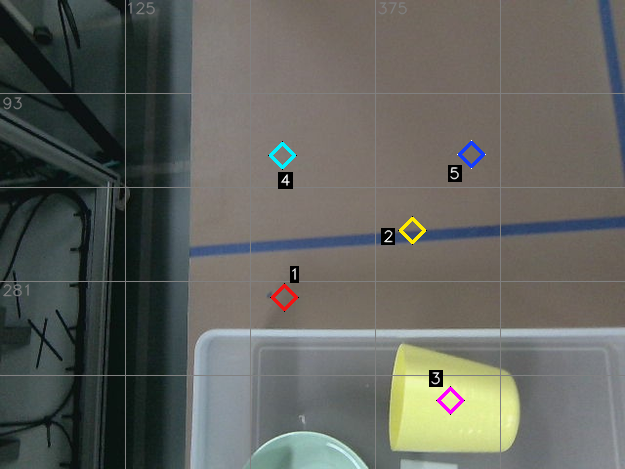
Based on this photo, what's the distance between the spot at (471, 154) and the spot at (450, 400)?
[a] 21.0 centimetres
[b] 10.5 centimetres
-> [a]
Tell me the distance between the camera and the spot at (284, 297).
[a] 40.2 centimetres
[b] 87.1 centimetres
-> [a]
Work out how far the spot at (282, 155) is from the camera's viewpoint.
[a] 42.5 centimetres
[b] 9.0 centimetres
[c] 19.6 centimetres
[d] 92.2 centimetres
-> [a]
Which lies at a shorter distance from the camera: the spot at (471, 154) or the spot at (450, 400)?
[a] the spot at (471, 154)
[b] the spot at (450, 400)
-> [b]
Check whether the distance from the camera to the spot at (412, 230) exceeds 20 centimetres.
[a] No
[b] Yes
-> [b]
